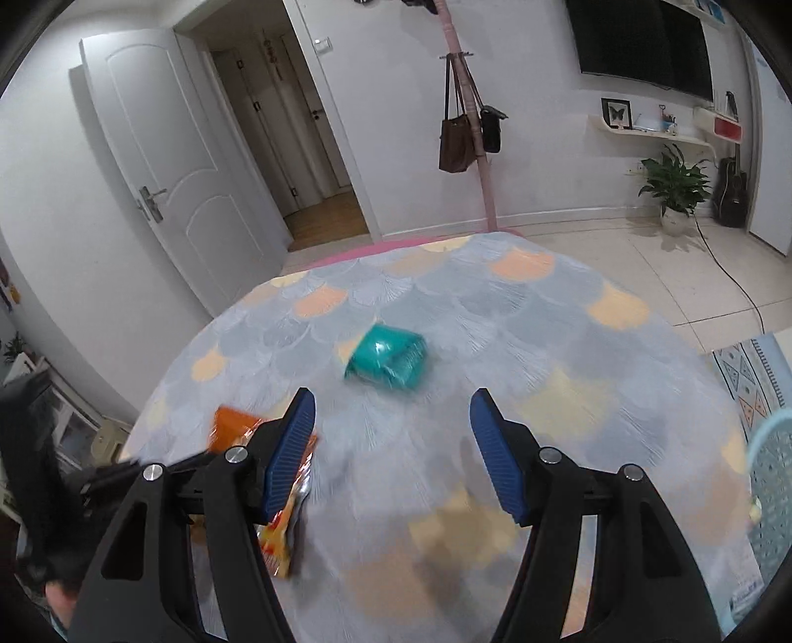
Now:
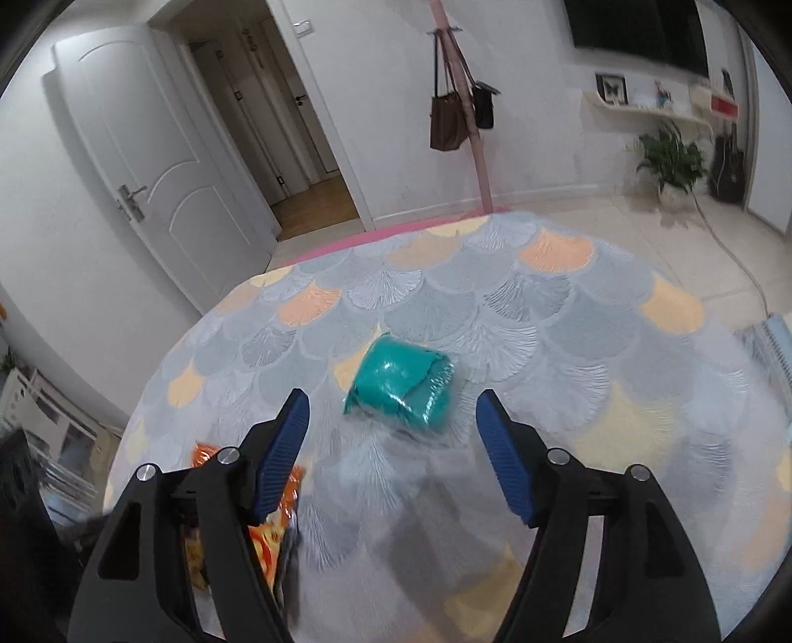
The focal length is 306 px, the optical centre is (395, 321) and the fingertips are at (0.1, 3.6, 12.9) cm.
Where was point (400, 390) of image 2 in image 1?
[387, 362]
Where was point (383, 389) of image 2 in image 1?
[374, 361]
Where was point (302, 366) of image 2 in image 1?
[313, 348]
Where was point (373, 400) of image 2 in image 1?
[366, 368]
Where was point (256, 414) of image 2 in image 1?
[274, 384]
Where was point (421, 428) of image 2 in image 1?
[400, 388]
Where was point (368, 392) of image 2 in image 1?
[362, 363]
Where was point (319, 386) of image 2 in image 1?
[326, 362]
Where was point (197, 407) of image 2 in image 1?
[220, 381]
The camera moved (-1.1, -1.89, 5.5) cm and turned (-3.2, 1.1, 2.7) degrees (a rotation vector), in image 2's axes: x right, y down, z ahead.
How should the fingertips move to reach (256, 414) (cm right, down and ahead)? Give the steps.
Match in image 1: (274, 384)
Lens distortion: too large to triangulate
Depth ≈ 18.7 cm
Right of the camera ≈ -9.5 cm
Down from the camera ≈ 6.4 cm
Offset = (right, down, depth) − fingertips = (-9.5, 6.4, 18.7) − (0.1, 3.6, 12.9) = (-9.6, 2.8, 5.8) cm
Between the fingers? no
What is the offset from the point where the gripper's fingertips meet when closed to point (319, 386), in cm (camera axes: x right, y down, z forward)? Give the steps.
Match in image 1: (326, 362)
Lens distortion: small
Without the rotation = (326, 362) rotated by (3.2, -1.1, -2.7) degrees = (322, 348)
Disparity in y = 348 − 386 = -38 px
Pixels from centre = 348 − 321 = 27 px
Depth = (focal length × move down − pixels from centre × move ahead) / disparity = (306 × (-1.89) − 27 × 5.5) / (-38) = (-578.34 − 148.5) / (-38) = -726.84 / (-38) = 19.1 cm
Right of the camera ≈ -4.9 cm
Down from the camera ≈ 4.2 cm
Offset = (right, down, depth) − fingertips = (-4.9, 4.2, 19.1) − (0.1, 3.6, 12.9) = (-5.0, 0.6, 6.2) cm
Between the fingers? no
